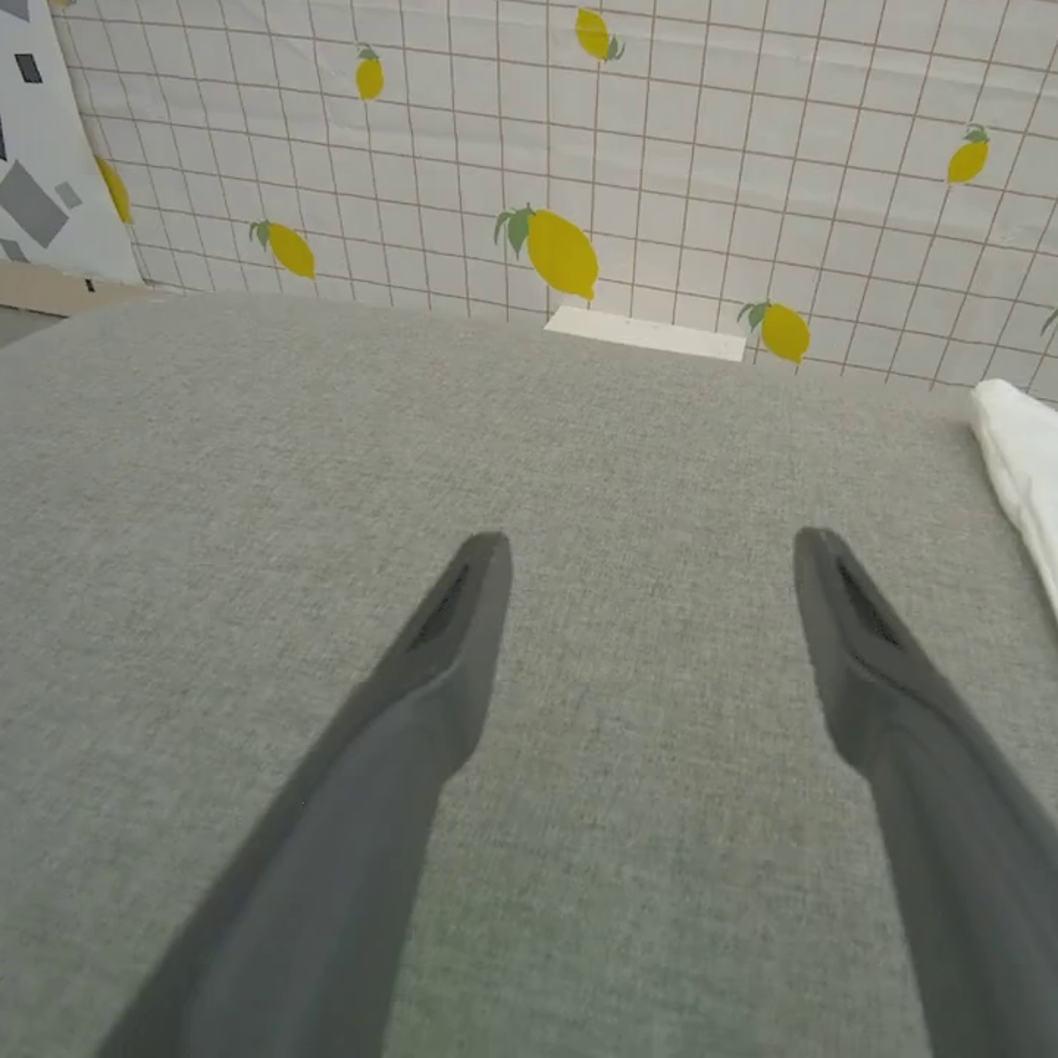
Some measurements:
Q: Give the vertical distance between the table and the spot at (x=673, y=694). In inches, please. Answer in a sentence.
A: Its height is 0.0 inches.
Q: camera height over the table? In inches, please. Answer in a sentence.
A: It's 5.2 inches up.
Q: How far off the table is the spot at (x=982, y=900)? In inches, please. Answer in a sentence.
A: It's 2.8 inches up.
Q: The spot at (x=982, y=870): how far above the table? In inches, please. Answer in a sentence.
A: Its height is 2.8 inches.
